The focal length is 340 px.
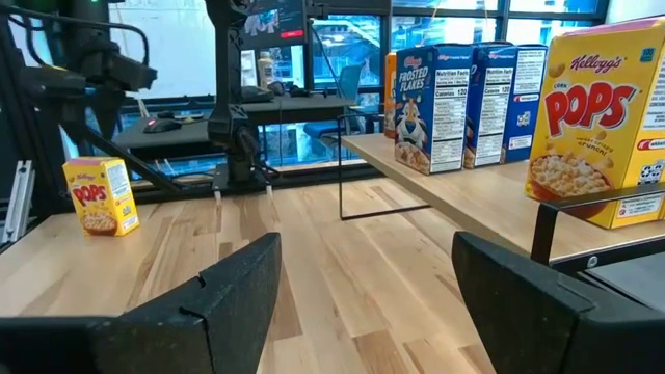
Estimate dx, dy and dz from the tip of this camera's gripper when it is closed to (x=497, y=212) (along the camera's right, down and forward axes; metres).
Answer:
(0.107, 0.000, 0.139)

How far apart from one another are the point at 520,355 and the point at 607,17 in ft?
17.502

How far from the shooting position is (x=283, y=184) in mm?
763

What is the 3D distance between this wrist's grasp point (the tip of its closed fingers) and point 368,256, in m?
0.376

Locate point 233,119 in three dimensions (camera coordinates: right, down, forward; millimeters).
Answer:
(-210, -134, 667)

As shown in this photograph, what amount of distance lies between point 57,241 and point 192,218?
0.669 feet

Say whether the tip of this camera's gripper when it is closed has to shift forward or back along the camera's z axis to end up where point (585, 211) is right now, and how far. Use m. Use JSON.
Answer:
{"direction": "forward", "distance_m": 0.117}

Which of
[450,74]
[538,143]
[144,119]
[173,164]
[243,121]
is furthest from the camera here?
[144,119]

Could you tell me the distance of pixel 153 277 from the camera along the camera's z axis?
437mm

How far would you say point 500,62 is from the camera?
32.2cm

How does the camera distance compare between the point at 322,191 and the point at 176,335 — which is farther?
the point at 322,191

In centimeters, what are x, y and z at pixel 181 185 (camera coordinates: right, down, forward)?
(-33.7, -0.5, 71.7)

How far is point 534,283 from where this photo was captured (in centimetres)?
6.9

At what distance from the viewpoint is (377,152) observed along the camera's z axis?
1.432 ft

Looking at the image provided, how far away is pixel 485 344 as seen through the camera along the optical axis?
8.7cm

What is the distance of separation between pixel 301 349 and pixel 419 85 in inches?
10.90

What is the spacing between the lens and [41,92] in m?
0.405

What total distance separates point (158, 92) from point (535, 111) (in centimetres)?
316.5

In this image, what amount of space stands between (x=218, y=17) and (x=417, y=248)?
549mm

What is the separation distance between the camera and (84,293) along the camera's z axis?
1.332 feet

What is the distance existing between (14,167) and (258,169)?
1.418 ft

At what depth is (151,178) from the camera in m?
0.676

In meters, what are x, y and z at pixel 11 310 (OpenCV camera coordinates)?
(-0.373, 0.140, 0.381)

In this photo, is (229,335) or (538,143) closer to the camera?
(229,335)

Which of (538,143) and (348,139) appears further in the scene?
(348,139)

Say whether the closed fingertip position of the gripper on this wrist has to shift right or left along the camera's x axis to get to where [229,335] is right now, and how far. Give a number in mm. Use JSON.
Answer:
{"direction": "left", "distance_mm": 33}

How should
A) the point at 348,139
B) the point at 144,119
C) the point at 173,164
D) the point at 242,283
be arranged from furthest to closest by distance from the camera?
the point at 144,119
the point at 173,164
the point at 348,139
the point at 242,283
